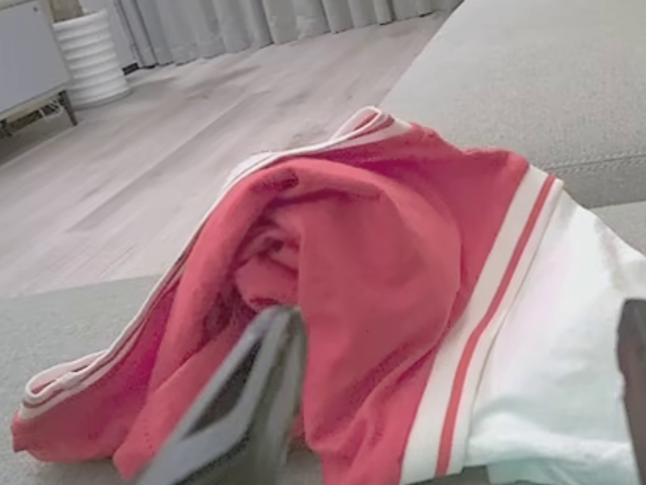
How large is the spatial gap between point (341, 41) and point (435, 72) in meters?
2.741

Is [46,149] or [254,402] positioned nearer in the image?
[254,402]

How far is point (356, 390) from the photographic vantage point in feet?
0.829

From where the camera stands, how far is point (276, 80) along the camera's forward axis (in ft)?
10.069

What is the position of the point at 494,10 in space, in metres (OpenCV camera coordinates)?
(0.265, -0.359, 1.182)

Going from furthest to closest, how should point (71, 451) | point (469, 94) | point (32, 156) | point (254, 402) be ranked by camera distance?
point (32, 156), point (469, 94), point (71, 451), point (254, 402)

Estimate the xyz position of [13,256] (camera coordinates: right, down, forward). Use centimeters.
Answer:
(-70.7, 3.5, 193.0)

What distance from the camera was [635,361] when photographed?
94 millimetres

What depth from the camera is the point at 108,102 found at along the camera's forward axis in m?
3.556

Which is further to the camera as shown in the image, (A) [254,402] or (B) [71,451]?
(B) [71,451]

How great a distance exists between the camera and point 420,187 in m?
0.297

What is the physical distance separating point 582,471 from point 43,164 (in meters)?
2.728

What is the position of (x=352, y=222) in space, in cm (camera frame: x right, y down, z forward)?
(1.0, -0.6, 25.1)

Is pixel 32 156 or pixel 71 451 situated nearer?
pixel 71 451

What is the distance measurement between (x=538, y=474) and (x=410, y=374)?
2.09 inches

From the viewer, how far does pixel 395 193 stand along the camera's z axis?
26.7 cm

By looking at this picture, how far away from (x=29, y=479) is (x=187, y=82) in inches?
132.40

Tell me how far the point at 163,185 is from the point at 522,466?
1.965 meters

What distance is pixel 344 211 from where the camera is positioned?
251mm

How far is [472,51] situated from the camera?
36.81 inches

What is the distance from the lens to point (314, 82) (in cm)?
290.1

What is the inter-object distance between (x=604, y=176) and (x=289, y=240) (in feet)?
1.410

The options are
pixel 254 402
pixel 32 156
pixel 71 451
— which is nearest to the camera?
pixel 254 402
